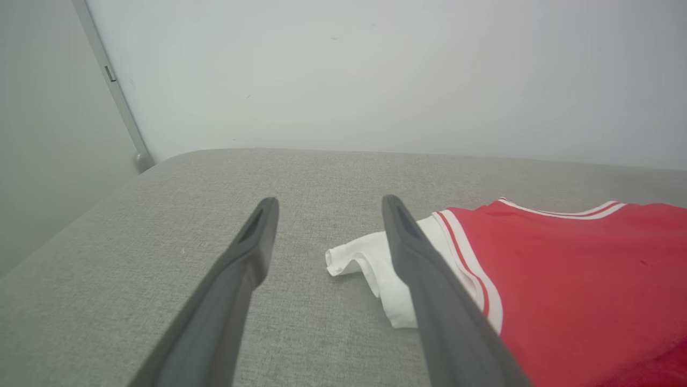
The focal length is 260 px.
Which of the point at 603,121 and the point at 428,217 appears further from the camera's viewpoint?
the point at 603,121

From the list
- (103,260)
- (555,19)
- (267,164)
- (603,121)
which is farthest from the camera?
(603,121)

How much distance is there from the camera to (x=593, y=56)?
0.48m

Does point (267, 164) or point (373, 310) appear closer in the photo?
point (373, 310)

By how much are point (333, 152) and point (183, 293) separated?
303 mm

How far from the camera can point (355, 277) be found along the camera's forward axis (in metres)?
0.22

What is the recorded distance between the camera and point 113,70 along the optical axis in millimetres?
618

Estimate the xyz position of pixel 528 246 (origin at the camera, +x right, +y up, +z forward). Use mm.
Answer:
(173, -58, 240)

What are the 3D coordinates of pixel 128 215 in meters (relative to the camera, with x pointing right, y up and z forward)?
(-0.258, -0.038, 0.307)

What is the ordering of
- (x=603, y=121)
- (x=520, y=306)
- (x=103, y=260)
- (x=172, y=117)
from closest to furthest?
(x=520, y=306), (x=103, y=260), (x=603, y=121), (x=172, y=117)

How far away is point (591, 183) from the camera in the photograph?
0.35 m

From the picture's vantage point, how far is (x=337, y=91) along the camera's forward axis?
58.2 centimetres

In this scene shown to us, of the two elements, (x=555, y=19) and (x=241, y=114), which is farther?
(x=241, y=114)

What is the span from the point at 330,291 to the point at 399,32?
1.638 feet

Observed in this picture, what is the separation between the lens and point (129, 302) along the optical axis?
20.7 cm

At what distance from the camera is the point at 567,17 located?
0.46 meters

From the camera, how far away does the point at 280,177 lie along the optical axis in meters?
0.36

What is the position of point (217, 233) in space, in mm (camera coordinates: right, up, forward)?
(-130, -51, 270)

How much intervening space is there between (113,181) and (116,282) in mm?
570

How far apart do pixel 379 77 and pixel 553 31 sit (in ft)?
1.10

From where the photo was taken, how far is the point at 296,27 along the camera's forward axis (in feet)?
1.72

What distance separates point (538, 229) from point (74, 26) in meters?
0.90

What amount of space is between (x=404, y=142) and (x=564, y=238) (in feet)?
1.35
